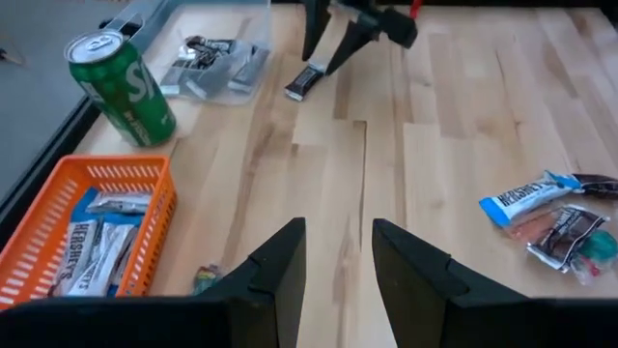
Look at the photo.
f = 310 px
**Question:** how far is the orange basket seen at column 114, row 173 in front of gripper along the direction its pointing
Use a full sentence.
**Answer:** Along the gripper's pointing direction, the orange basket seen at column 114, row 173 lies ahead of the fingertips by 200 mm.

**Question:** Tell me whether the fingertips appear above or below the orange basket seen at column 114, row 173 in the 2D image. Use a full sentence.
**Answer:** In the 2D image, the fingertips are below the orange basket seen at column 114, row 173.

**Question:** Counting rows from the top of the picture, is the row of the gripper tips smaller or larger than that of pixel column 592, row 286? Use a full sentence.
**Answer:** The row number is smaller for the gripper tips.

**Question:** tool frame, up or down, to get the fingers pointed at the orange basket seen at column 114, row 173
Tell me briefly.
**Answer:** Move the gripper down.

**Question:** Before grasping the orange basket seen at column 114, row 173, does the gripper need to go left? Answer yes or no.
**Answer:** Yes.

